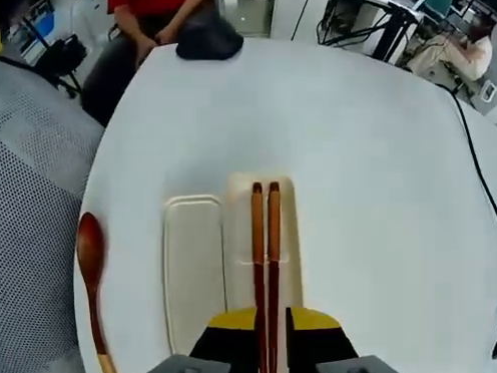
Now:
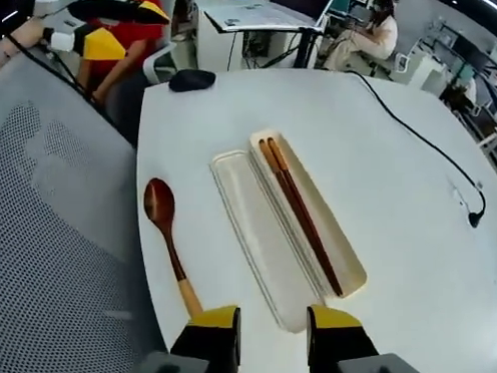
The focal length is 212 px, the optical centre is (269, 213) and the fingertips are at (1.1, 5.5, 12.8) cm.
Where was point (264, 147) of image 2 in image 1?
[257, 201]
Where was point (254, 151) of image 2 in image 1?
[231, 205]
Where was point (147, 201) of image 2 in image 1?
[79, 239]
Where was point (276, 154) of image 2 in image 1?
[271, 224]
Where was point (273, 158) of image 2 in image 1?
[263, 230]
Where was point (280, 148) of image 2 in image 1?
[282, 213]
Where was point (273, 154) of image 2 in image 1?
[267, 222]
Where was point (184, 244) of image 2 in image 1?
[110, 313]
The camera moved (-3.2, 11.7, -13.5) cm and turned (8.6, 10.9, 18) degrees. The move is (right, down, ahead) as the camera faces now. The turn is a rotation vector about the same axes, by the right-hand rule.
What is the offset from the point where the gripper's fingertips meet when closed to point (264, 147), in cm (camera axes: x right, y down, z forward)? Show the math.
Match in image 1: (257, 201)
Lens distortion: small
Without the rotation = (257, 201) rotated by (-8.6, -10.9, -18) degrees = (218, 244)
Parallax in y = 244 − 147 = 97 px
Pixels from centre = 244 − 213 = 31 px
Depth = (focal length × move down − pixels from centre × move ahead) ÷ parallax = (212 × 11.7 − 31 × (-13.5)) ÷ 97 = (2480.4 − (-418.5)) ÷ 97 = 2898.9 ÷ 97 = 29.9 cm
Right of the camera ≈ -0.7 cm
Down from the camera ≈ -9.6 cm
Offset = (right, down, depth) − fingertips = (-0.7, -9.6, 29.9) − (1.1, 5.5, 12.8) = (-1.8, -15.1, 17.1) cm
Between the fingers? no
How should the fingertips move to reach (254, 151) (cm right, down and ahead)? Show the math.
Match in image 1: (231, 205)
Lens distortion: small
Without the rotation = (231, 205) rotated by (-8.6, -10.9, -18) degrees = (192, 257)
Parallax in y = 257 − 151 = 106 px
Pixels from centre = 257 − 213 = 44 px
Depth = (focal length × move down − pixels from centre × move ahead) ÷ parallax = (212 × 11.7 − 44 × (-13.5)) ÷ 106 = (2480.4 − (-594)) ÷ 106 = 3074.4 ÷ 106 = 29.0 cm
Right of the camera ≈ -2.1 cm
Down from the camera ≈ -8.7 cm
Offset = (right, down, depth) − fingertips = (-2.1, -8.7, 29.0) − (1.1, 5.5, 12.8) = (-3.2, -14.2, 16.2) cm
Between the fingers? no
